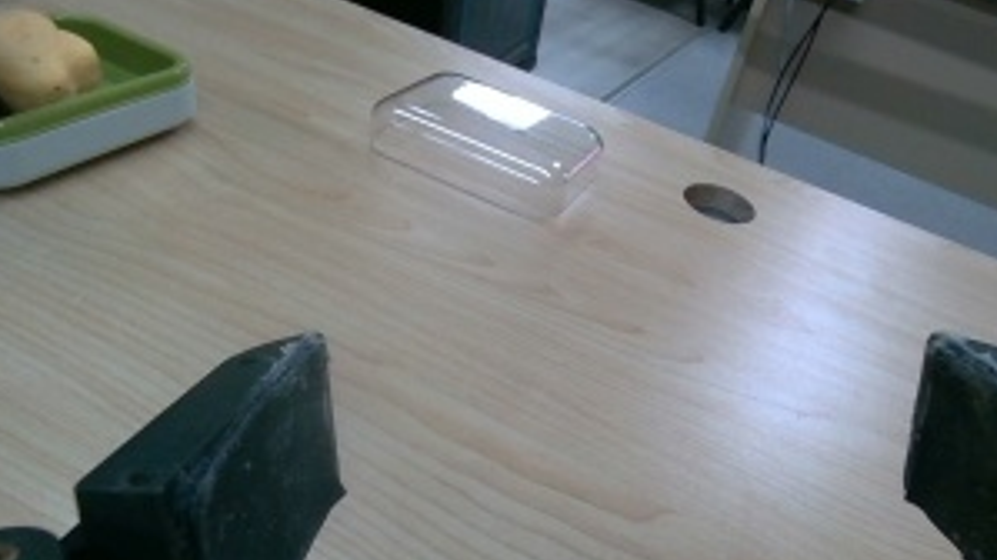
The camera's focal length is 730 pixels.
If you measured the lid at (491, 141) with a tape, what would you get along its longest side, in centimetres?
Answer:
About 13.4 cm
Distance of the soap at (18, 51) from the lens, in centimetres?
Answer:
About 33.2 cm
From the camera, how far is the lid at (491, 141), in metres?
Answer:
About 0.421 m
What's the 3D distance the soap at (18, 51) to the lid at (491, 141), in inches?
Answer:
About 8.9 in
